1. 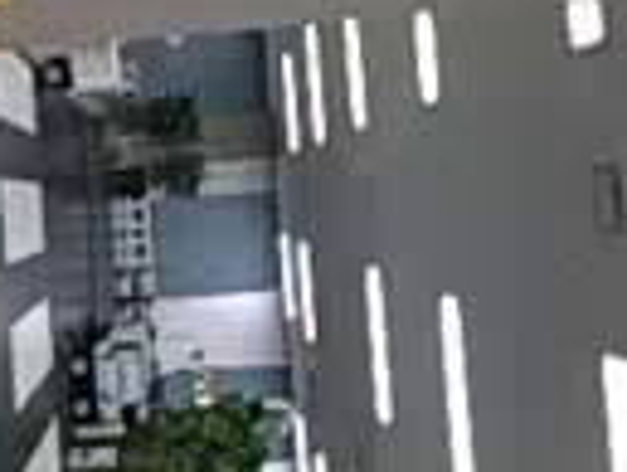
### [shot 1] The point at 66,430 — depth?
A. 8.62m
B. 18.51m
A. 8.62m

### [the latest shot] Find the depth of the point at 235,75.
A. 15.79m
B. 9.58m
B. 9.58m

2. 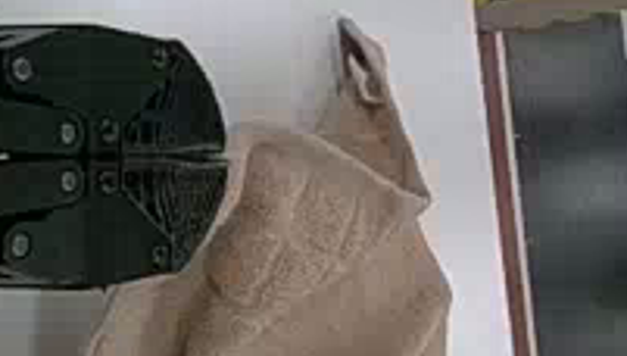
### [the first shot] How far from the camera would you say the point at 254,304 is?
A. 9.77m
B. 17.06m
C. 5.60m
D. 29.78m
A. 9.77m

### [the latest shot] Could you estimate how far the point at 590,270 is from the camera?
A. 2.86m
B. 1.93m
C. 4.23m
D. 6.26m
C. 4.23m

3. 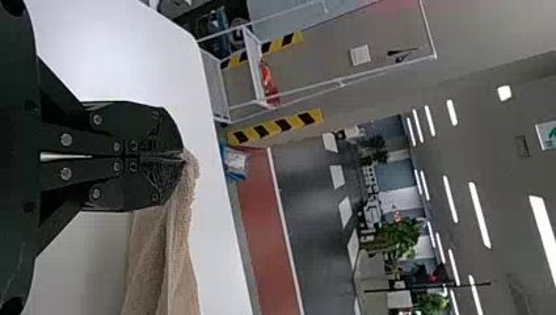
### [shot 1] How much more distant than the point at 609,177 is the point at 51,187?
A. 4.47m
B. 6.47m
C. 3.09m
A. 4.47m

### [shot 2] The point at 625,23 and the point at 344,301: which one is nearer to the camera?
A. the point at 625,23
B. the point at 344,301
B. the point at 344,301

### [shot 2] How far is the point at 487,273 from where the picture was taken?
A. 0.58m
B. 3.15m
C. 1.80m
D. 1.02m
A. 0.58m

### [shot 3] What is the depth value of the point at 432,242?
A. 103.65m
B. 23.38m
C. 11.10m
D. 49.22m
C. 11.10m

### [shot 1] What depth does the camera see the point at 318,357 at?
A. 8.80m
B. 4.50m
A. 8.80m

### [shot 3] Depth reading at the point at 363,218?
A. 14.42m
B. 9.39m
B. 9.39m

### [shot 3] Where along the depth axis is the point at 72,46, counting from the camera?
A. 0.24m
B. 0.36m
B. 0.36m

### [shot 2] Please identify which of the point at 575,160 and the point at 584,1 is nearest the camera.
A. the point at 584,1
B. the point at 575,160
A. the point at 584,1

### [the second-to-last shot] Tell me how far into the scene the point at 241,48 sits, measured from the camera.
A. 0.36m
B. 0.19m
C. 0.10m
A. 0.36m

